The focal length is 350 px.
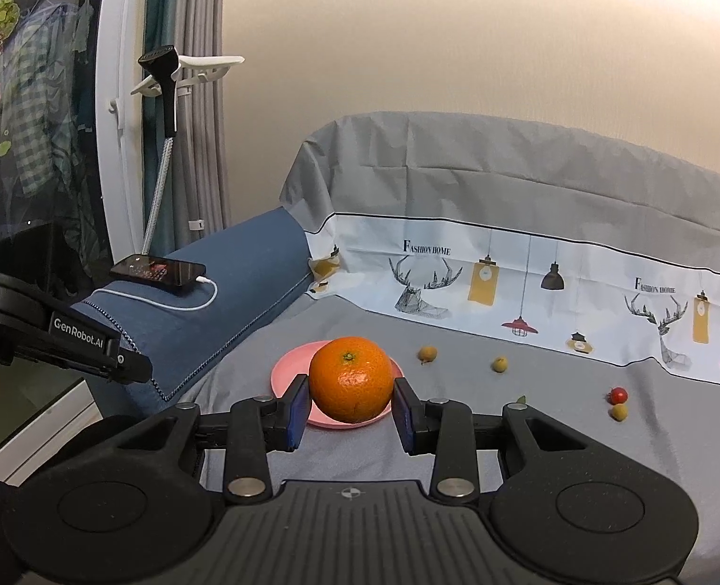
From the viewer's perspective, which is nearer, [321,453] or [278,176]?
[321,453]

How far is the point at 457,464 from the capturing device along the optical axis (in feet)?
0.213

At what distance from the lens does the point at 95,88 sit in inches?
31.72

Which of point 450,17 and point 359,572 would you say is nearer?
point 359,572

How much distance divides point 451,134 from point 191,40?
0.879 meters

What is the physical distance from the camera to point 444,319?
732 millimetres

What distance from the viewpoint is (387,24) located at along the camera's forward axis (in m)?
0.820

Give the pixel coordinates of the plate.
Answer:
(284, 377)

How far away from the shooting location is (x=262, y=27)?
0.936 m

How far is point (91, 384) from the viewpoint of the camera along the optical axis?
1.331 feet

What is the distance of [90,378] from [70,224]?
5.639ft

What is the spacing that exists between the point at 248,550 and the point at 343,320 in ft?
2.197

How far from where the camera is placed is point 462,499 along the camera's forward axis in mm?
54

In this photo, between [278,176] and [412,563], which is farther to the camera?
[278,176]

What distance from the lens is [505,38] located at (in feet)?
2.370

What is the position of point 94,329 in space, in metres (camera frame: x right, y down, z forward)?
(-0.120, 0.016, 0.127)

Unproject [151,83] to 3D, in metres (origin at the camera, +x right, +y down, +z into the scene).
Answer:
(-0.586, -0.600, 0.748)

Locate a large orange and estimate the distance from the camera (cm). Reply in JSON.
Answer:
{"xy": [350, 386], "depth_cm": 12.2}

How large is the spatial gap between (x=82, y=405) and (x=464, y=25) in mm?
1718
